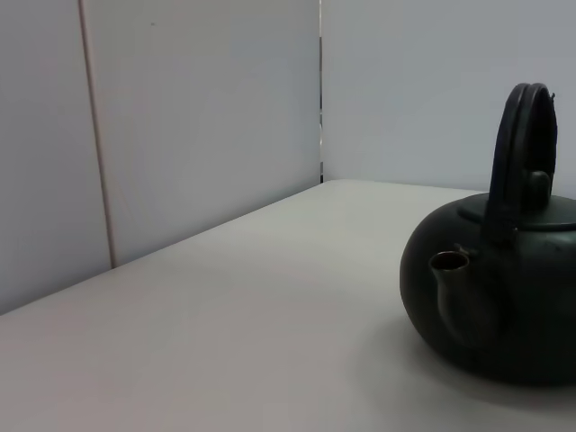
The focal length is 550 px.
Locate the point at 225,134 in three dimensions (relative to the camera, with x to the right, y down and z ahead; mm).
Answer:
(-63, -94, 611)

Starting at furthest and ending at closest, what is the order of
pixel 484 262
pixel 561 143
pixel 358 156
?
pixel 358 156
pixel 561 143
pixel 484 262

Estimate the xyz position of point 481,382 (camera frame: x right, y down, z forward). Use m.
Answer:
(0.108, 0.089, 0.300)

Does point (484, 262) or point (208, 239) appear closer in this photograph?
point (484, 262)

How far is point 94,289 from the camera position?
448 millimetres

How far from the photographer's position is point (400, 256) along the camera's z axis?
492mm

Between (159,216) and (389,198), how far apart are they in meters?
0.305

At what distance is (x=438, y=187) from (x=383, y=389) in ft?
1.630

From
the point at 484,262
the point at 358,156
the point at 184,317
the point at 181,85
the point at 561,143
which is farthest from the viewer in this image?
the point at 358,156

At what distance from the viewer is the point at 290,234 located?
1.872ft

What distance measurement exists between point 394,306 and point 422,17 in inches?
17.71

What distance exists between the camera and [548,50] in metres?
0.639

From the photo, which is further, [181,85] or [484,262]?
[181,85]

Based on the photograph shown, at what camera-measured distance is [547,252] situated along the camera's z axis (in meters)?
0.265

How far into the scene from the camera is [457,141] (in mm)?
720

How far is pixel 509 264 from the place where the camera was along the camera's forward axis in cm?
26.4

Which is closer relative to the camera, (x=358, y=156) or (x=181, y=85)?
(x=181, y=85)

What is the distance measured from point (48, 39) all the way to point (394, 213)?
1.295 feet

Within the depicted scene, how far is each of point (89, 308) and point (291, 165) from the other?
0.391 meters

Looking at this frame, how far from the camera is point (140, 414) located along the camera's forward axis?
11.23 inches

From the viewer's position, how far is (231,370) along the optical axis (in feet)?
1.054

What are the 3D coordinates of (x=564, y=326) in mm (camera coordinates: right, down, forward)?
(133, 51, 261)

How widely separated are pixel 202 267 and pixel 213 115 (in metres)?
0.186
